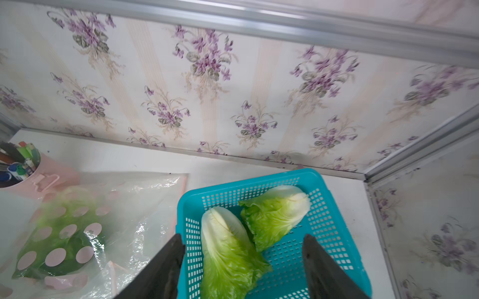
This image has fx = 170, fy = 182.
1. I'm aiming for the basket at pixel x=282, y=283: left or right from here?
Right.
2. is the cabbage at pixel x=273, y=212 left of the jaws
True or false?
False.
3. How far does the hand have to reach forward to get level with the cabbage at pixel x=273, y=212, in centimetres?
21.7 centimetres.
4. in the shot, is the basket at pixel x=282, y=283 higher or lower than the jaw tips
Lower.
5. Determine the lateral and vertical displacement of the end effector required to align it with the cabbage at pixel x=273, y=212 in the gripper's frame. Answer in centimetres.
Right 7.0 centimetres and down 20.2 centimetres.
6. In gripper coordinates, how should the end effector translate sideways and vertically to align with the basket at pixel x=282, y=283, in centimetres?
Right 9.3 centimetres and down 35.0 centimetres.
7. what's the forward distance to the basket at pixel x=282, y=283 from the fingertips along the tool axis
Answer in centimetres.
15.6 centimetres.
